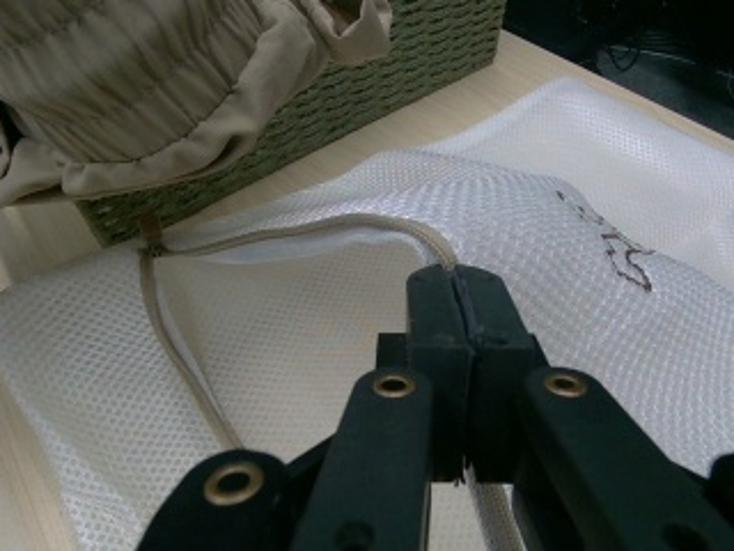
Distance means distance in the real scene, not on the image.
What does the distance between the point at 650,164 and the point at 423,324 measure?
0.342m

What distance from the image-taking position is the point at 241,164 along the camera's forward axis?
1.180 ft

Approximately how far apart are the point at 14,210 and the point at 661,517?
1.435 feet

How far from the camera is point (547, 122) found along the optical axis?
15.50 inches

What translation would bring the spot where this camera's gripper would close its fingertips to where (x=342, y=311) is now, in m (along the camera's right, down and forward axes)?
(-0.030, 0.012, 0.144)

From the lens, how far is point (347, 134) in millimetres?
403

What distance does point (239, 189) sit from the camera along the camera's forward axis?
37.3cm

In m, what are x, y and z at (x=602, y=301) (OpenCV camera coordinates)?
(0.111, 0.012, 0.227)

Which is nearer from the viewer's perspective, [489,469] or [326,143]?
[489,469]

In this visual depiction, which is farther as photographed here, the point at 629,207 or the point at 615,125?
the point at 615,125

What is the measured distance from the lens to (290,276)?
0.860ft

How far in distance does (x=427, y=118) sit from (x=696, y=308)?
25.7cm

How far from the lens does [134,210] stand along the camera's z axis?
331 millimetres

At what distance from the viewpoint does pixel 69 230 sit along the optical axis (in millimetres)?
358

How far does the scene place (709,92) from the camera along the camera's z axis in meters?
1.464

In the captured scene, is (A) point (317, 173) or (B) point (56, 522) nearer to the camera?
(B) point (56, 522)

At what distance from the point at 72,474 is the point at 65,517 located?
0.029 meters

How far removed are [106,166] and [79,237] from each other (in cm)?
19.6

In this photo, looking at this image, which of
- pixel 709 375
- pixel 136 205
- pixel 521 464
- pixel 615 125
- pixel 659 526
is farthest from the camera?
pixel 615 125

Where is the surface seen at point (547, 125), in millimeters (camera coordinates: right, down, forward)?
(146, -122, 391)

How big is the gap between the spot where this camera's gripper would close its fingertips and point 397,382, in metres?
0.040

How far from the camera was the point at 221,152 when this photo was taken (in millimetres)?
191

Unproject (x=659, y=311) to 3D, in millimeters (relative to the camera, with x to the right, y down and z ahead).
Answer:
(143, 17, 232)

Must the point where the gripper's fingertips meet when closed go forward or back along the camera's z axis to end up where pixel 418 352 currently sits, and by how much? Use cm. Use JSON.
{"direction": "back", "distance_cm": 3.1}

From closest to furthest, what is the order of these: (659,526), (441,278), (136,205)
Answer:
1. (659,526)
2. (441,278)
3. (136,205)

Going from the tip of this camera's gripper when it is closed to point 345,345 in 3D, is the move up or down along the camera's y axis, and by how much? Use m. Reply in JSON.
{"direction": "down", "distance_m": 0.029}

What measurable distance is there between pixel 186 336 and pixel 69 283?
6.2 centimetres
